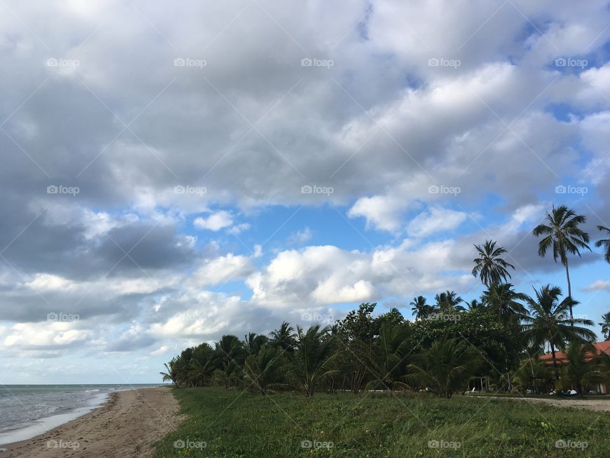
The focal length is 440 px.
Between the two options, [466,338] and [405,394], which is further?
[466,338]

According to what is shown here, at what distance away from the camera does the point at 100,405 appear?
46.5 m

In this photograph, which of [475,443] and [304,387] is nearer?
[475,443]

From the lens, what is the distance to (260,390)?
95.2 feet

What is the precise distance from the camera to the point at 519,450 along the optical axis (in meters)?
8.47

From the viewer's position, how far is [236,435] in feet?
39.7

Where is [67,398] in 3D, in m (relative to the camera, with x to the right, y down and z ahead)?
(-35.80, 25.55, 66.94)

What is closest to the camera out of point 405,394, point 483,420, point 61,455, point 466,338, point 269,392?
point 483,420

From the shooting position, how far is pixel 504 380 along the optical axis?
38094mm

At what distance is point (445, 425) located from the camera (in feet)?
34.9

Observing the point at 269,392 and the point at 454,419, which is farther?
the point at 269,392

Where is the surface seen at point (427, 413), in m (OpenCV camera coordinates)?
(3.38, 5.08, 12.20)

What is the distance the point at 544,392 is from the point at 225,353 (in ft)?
108

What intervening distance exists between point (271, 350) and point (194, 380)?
30.8 metres

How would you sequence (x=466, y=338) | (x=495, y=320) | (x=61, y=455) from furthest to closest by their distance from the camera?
(x=495, y=320) → (x=466, y=338) → (x=61, y=455)

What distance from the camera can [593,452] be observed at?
8102mm

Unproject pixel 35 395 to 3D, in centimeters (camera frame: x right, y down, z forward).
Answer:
(-4723, 2928, 7788)

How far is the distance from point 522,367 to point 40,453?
105ft

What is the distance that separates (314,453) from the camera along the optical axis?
9391mm

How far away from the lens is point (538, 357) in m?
39.6

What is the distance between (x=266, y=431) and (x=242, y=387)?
24.5 meters

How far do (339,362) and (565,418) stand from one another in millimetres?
15851

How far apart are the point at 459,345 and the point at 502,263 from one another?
25921 mm
